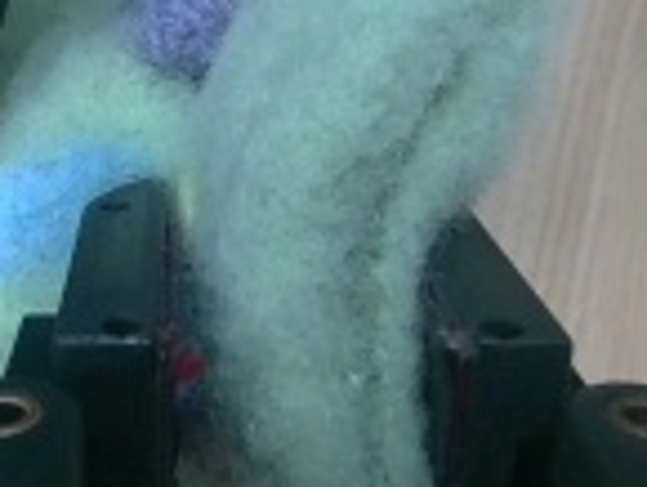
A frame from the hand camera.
The distance from the camera to the sock @ (350, 145) is 3.2 inches.
The distance from the camera to point (640, 471) is 2.7 inches.
The estimated depth of point (475, 350) from the camera is 2.9 inches.
